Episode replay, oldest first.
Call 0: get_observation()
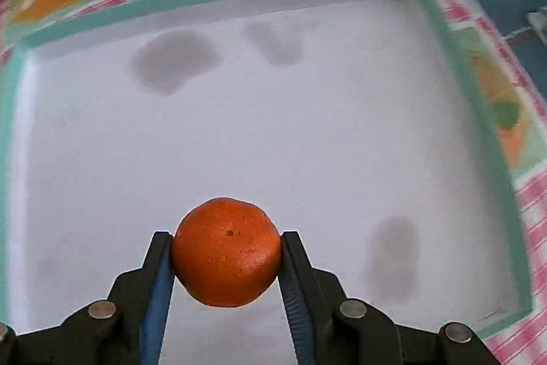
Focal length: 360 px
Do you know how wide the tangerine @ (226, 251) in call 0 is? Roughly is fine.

0.03 m

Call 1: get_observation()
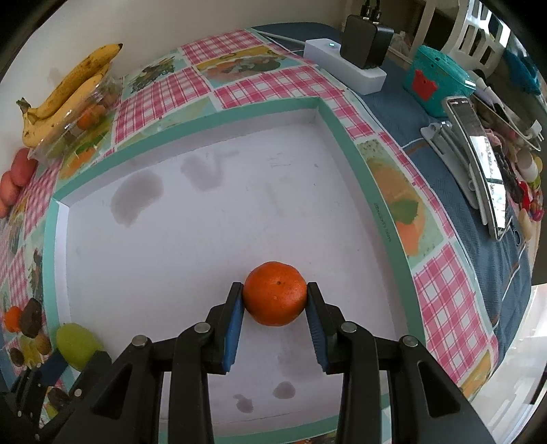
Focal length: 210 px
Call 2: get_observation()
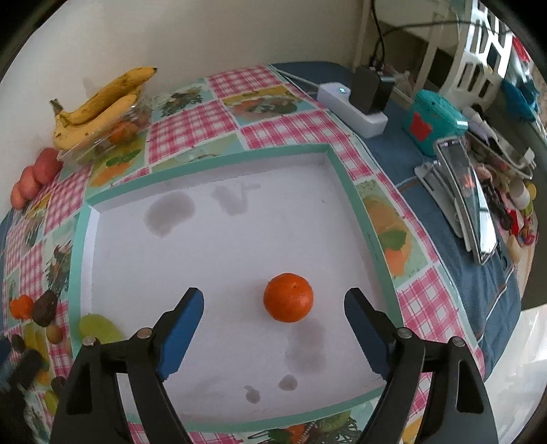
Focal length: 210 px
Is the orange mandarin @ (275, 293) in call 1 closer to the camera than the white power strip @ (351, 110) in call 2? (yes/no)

yes

